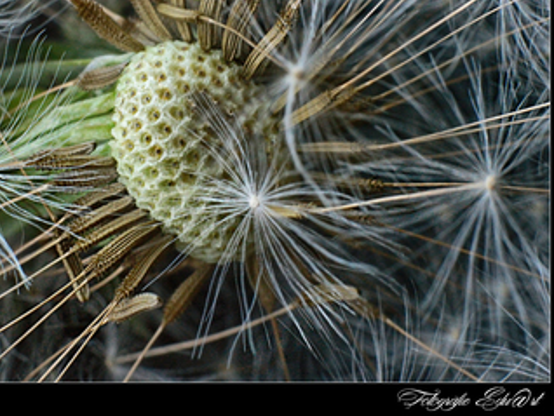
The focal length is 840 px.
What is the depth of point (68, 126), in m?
0.044
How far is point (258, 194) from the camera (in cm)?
4.2
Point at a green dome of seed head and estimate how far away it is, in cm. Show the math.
Pixel: (180, 138)
Endpoints: (176, 42), (183, 249)
Apparent size = sqrt((183 - 176)^2 + (249 - 42)^2) = 207 px
Real size ≈ 1.1 cm
Depth = focal length * real size / apparent size = 840 * 1.1 / 207 = 4.5 cm
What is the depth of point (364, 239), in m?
0.044
